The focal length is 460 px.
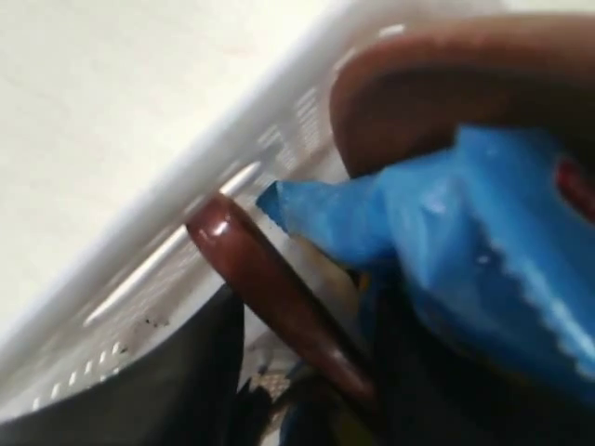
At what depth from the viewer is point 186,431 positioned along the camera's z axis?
0.065 metres

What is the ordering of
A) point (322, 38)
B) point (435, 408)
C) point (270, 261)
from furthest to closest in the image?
1. point (322, 38)
2. point (270, 261)
3. point (435, 408)

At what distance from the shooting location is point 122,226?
0.514 feet

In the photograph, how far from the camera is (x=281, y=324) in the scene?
10.3 centimetres

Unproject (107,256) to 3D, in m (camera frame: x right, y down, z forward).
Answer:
(-0.065, 0.018, 0.158)

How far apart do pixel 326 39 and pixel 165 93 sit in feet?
0.185

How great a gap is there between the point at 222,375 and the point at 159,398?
0.029 meters

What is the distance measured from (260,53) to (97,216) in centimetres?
7.9

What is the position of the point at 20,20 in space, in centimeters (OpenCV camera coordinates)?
(-9.3, -6.2, 15.5)

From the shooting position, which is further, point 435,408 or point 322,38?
point 322,38

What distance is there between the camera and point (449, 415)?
6.4 centimetres

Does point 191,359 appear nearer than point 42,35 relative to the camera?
Yes

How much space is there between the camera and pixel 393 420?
9.6 cm

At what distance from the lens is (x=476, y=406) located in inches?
2.59

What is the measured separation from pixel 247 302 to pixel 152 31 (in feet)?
0.333

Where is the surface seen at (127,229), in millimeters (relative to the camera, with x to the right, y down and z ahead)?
(-57, 8, 157)

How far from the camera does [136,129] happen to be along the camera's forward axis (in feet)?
0.514

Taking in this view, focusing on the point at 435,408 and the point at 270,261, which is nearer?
the point at 435,408

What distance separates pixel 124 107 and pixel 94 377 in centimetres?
9.6

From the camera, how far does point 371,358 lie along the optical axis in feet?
0.386

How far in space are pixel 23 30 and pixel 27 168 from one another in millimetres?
46

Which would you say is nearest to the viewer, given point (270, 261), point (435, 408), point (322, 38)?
point (435, 408)

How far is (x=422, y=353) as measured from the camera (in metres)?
0.084
